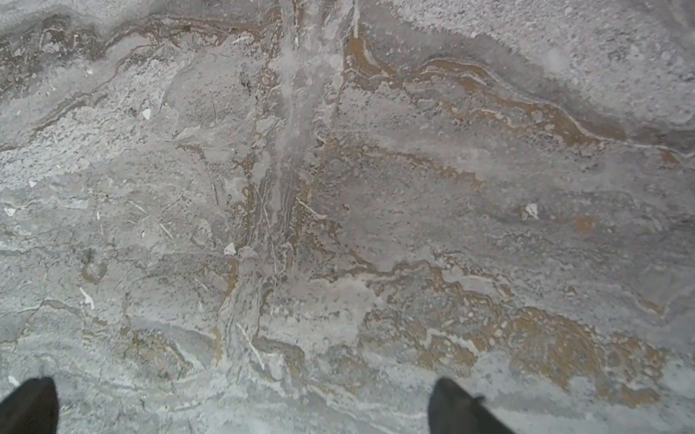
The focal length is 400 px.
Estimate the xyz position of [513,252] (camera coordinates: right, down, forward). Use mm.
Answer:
(73, 14, 216)

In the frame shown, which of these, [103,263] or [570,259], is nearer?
[103,263]

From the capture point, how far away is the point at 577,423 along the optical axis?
210 mm

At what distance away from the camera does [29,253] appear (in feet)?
0.621

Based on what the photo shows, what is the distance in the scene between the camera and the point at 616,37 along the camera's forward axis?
9.16 inches

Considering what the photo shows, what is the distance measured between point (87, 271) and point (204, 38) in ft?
0.458

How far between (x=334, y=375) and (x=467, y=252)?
0.274ft

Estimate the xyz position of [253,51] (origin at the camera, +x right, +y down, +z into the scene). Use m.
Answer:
(-0.053, -0.088, 0.214)

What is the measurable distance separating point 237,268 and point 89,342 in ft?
0.283

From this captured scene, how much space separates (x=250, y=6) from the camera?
0.217m

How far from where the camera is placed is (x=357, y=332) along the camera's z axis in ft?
0.671

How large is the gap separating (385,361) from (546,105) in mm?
141

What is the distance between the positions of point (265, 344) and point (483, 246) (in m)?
0.113

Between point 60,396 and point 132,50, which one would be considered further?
point 132,50

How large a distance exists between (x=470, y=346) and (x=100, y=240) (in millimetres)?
191

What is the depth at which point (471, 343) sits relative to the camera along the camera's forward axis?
0.687 feet

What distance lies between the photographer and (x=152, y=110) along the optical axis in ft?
0.670

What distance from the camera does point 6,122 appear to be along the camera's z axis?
0.194m

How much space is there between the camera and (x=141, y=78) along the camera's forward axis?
20.6 centimetres

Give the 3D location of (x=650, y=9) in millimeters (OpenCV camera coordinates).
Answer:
(145, -98, 236)
